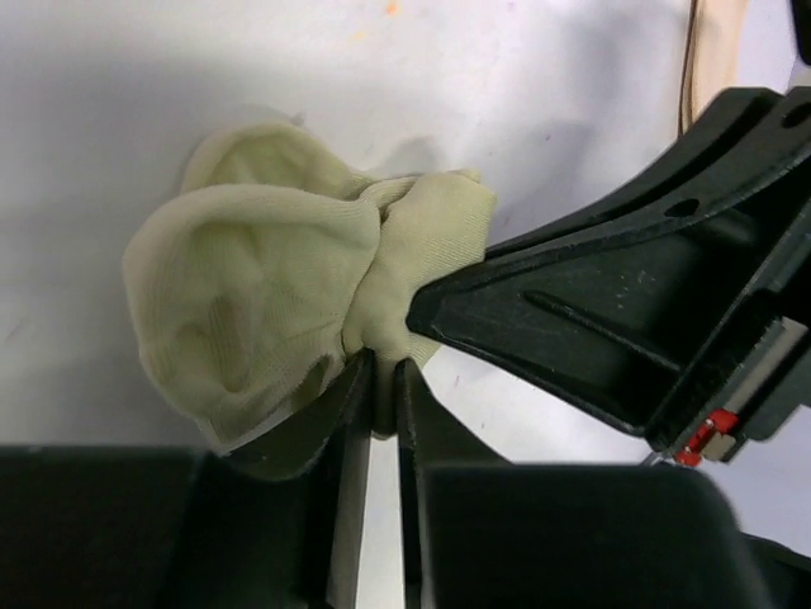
For alignment with the plain pale yellowish-tan sock at (288, 260), the direction of travel is left.
